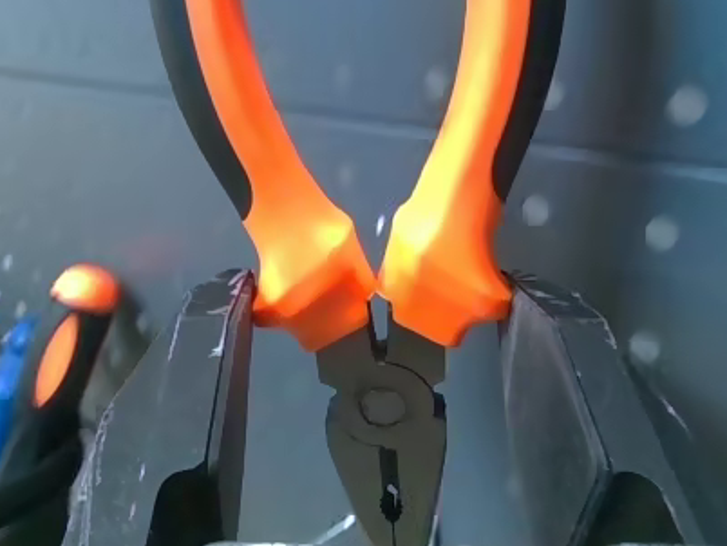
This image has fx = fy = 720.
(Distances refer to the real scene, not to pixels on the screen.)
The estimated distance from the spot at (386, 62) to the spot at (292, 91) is 31 mm.
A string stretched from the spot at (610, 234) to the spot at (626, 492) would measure 66 mm.
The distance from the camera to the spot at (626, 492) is 94 mm.
